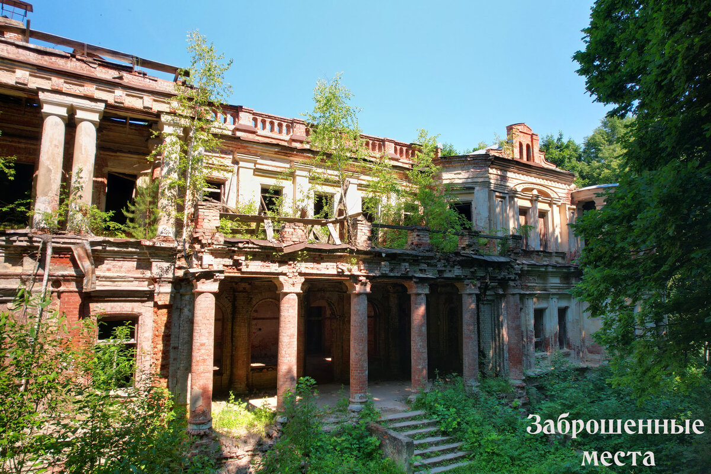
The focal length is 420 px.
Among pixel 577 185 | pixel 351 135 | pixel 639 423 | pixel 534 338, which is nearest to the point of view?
pixel 639 423

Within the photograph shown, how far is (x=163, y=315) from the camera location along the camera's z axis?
12.0m

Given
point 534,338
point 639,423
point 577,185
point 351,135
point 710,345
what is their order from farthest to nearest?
point 577,185 → point 534,338 → point 351,135 → point 639,423 → point 710,345

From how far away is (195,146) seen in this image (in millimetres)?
12945

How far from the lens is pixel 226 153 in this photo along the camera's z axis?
15172 mm

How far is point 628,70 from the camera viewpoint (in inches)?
381

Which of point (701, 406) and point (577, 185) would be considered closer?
point (701, 406)

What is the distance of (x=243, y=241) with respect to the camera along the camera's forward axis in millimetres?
10703

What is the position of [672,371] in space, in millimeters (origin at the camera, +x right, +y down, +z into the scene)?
(6239, 2650, 8312)

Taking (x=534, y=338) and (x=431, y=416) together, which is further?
(x=534, y=338)

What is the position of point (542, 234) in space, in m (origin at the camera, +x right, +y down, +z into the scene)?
(9.29, -0.13, 21.02)

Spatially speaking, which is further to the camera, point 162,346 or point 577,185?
point 577,185

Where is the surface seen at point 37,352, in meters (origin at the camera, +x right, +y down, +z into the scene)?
(-4.49, 1.63, 5.96)

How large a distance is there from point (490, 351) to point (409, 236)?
20.5 ft

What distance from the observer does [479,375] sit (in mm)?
14875

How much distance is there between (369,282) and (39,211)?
8.88 metres

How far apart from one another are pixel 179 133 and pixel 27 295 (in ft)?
26.9

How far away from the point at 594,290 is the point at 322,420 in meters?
7.48

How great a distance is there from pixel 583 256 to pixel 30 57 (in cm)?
1510

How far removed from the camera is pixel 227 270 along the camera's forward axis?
10.8m

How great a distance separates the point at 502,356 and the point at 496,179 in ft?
25.3

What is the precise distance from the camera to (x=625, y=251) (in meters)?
9.26

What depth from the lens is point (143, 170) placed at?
13.9 metres
